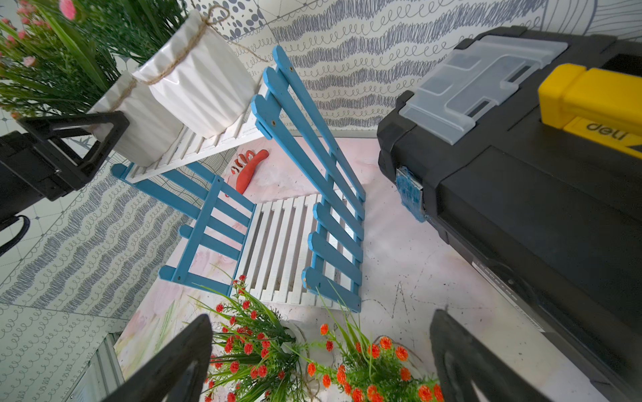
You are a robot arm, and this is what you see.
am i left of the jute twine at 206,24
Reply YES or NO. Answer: NO
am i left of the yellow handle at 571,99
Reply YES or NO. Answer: YES
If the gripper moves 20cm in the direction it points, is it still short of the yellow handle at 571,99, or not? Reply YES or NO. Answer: NO
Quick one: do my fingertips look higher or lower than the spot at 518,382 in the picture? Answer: higher
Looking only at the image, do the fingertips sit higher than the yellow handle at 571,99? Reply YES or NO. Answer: NO
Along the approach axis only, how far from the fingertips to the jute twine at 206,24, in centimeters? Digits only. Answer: 19.2
